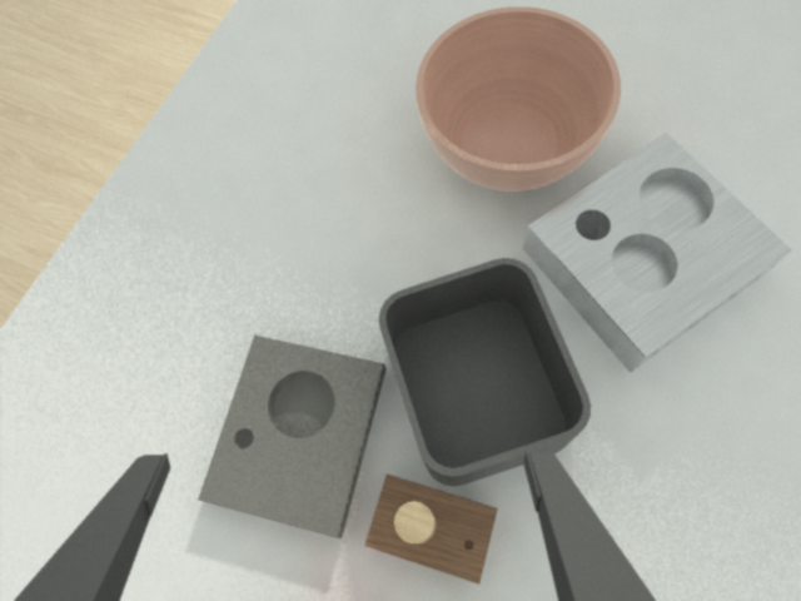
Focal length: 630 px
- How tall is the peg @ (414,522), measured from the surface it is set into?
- 3.2 centimetres
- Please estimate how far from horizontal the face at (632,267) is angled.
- 0 deg
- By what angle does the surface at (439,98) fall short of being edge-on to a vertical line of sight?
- 23 deg
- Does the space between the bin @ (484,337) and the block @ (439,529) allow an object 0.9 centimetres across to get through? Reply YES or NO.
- NO
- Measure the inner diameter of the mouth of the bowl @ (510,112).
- 12.6 centimetres
